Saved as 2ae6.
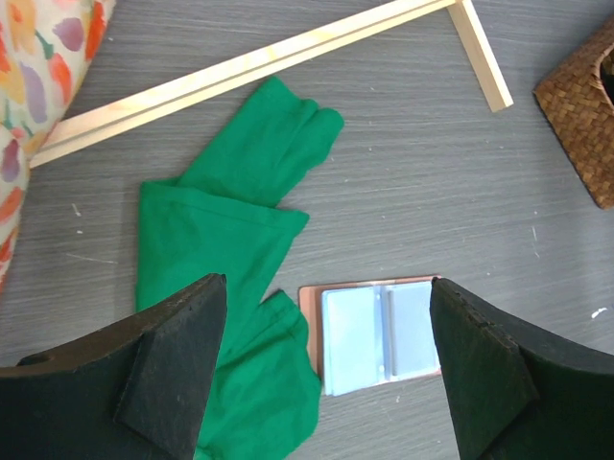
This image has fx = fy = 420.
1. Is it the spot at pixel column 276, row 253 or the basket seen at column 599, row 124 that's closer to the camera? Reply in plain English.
the spot at pixel column 276, row 253
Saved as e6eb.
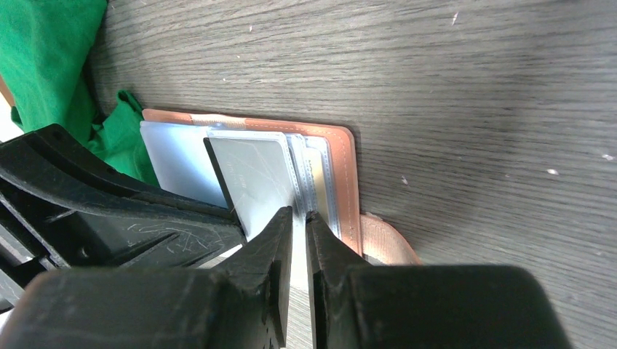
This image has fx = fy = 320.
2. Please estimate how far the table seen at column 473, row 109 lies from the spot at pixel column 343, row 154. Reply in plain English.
5.0 cm
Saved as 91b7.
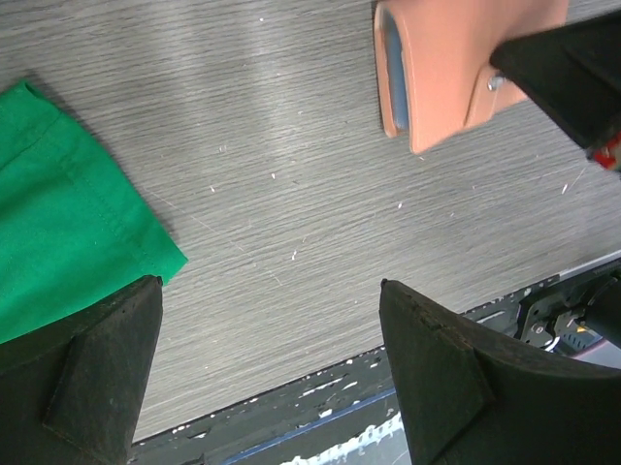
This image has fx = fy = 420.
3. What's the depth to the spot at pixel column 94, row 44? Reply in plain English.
About 16.7 cm.
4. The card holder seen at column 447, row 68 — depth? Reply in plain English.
I'd say 22.0 cm.
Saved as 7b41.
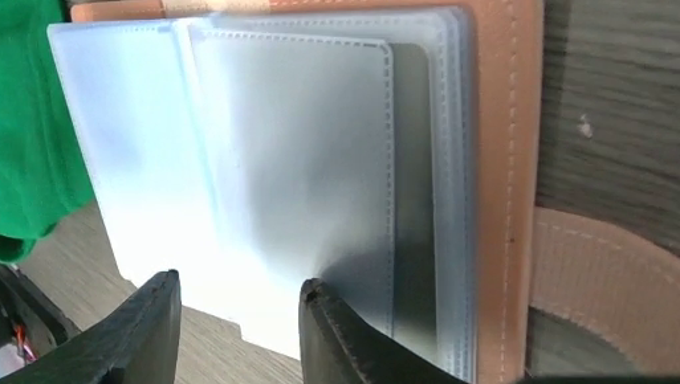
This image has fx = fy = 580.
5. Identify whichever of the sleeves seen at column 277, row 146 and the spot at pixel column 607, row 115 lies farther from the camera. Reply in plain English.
It's the sleeves seen at column 277, row 146.
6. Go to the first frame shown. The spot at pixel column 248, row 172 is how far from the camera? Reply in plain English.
35.8 cm.
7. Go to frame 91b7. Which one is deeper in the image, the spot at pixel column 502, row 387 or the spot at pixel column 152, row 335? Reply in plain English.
The spot at pixel column 152, row 335 is the more distant one.
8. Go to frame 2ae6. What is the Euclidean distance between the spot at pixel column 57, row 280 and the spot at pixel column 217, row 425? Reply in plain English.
17.1 cm or so.
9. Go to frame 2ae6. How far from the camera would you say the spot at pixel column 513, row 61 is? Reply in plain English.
That's 48.7 cm.
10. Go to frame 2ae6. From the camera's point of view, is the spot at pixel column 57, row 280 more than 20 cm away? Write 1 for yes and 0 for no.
1
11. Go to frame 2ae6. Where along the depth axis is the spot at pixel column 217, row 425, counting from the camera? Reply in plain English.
Close to 33.6 cm.
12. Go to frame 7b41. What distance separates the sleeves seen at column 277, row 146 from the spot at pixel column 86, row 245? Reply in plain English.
Roughly 18.8 cm in a straight line.
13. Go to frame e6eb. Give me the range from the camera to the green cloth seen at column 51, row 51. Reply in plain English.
18.8 cm.
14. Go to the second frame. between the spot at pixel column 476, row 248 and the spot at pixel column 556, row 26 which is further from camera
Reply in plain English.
The spot at pixel column 476, row 248, I'd say.
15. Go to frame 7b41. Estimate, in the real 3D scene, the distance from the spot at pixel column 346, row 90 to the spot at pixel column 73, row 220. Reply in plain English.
Estimated: 21.4 cm.
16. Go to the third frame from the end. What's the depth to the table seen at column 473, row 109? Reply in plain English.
It's roughly 9.3 cm from the lens.
